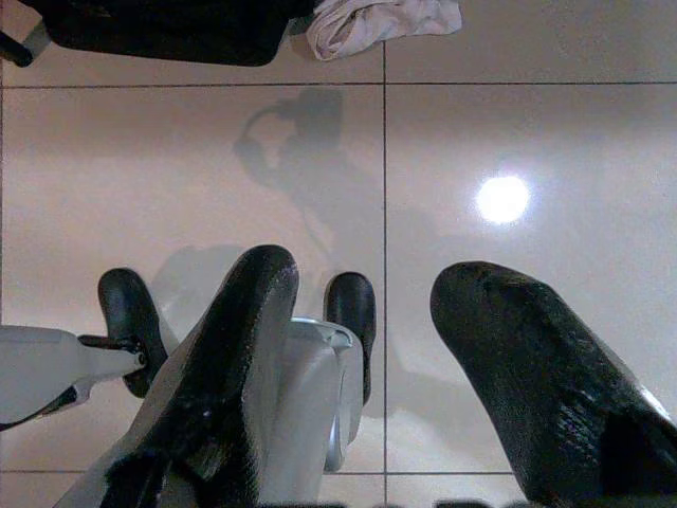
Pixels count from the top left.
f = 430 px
Depth-wise, how much farther is the spot at 620,323 than the spot at 482,266? Measure in cm.
52.9
Point to the cloth, then give the depth in cm. If something is missing from the image, reply 'null'.
385,22, 58.7 centimetres
The spot at 59,271 — depth? Measure in cm.
63.7
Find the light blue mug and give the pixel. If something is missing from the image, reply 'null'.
null
